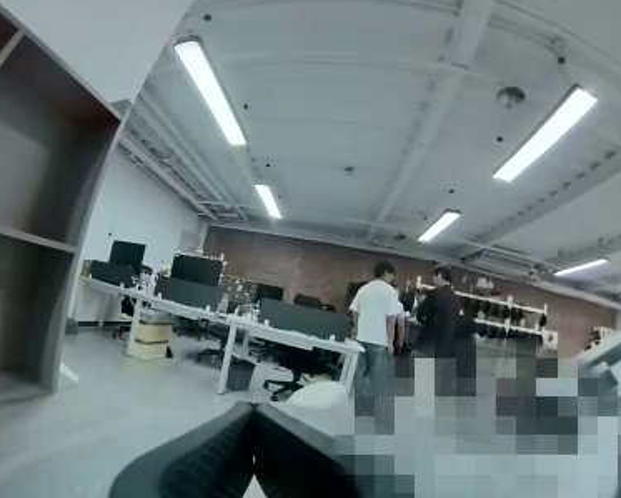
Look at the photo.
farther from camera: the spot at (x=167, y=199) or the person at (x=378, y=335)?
the spot at (x=167, y=199)

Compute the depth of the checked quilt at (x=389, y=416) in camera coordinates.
This photo doesn't show any checked quilt.

